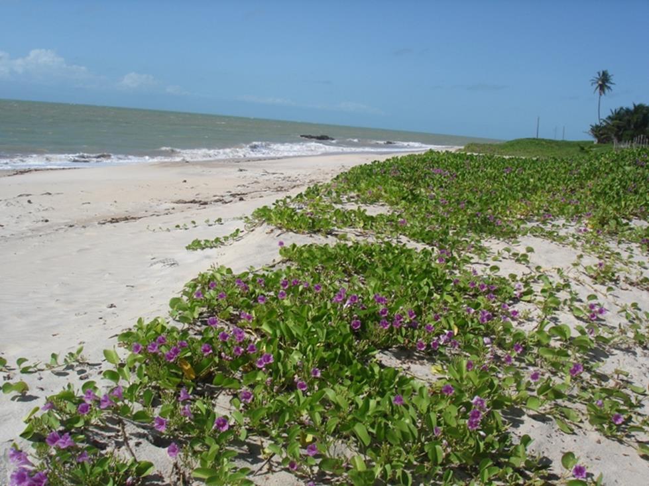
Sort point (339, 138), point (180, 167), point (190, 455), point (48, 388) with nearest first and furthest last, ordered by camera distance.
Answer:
point (190, 455) → point (48, 388) → point (180, 167) → point (339, 138)

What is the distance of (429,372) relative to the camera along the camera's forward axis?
3307 millimetres

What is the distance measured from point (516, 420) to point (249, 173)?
606 inches

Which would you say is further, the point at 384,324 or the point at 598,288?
the point at 598,288

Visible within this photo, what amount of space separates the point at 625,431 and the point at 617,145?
103 feet

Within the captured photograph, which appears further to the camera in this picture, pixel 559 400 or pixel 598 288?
pixel 598 288

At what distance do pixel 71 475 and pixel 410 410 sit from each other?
159 cm

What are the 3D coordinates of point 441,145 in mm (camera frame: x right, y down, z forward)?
(15709, -13046, 68438)

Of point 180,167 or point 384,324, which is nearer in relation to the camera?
point 384,324

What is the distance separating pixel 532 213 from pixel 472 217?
1.34 meters

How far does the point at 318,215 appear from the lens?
684cm

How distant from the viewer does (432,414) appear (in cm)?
255

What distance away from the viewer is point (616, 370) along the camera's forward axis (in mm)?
3447

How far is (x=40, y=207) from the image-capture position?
10375 millimetres

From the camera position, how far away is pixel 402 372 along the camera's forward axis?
10.8 ft

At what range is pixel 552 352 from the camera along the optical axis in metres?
3.38

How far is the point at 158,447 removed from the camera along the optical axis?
2449 mm

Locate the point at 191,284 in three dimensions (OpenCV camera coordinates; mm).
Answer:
(-1080, 335, 4164)

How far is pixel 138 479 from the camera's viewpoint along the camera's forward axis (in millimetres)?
2232

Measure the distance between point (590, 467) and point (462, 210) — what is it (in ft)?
16.3

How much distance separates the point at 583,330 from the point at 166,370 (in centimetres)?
283

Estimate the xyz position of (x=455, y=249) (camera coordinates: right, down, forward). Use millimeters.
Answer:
(1459, 74, 5684)

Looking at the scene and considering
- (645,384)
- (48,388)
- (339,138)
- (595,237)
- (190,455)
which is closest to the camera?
(190,455)
